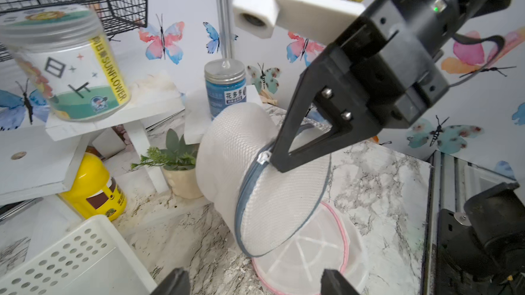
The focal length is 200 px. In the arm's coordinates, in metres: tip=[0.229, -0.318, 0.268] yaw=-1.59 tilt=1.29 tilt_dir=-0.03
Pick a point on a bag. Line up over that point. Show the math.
Bag: at (275, 206)
Where the gripper would land: below the picture
Error right in the picture ~ 0.022 m
Error up in the picture ~ 0.079 m
Picture right, in the arm's axes = (cos(yaw), sin(yaw)) = (cos(-1.59), sin(-1.59)) = (-0.019, -1.000)
Picture up, in the arm's axes = (-sin(yaw), cos(yaw)) = (1.000, -0.019)
Move = error right * picture right + error up * picture up = 0.022 * (-0.019, -1.000) + 0.079 * (1.000, -0.019) = (0.079, -0.024) m
New position = tip + move = (0.229, -0.318) + (0.079, -0.024) = (0.308, -0.342) m
Length of the move = sqrt(0.079**2 + (-0.024)**2) = 0.083 m
Lined up already (within 0.02 m)? 0.083 >= 0.02, so no
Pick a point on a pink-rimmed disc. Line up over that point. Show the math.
Pink-rimmed disc: at (305, 261)
Where the gripper would land: below the picture
Error right in the picture ~ 0.085 m
Error up in the picture ~ 0.094 m
Picture right, in the arm's axes = (cos(yaw), sin(yaw)) = (cos(-1.59), sin(-1.59)) = (-0.019, -1.000)
Picture up, in the arm's axes = (-sin(yaw), cos(yaw)) = (1.000, -0.019)
Move = error right * picture right + error up * picture up = 0.085 * (-0.019, -1.000) + 0.094 * (1.000, -0.019) = (0.092, -0.087) m
New position = tip + move = (0.229, -0.318) + (0.092, -0.087) = (0.321, -0.405) m
Length of the move = sqrt(0.092**2 + (-0.087)**2) = 0.127 m
Lined up already (within 0.02 m)? 0.127 >= 0.02, so no
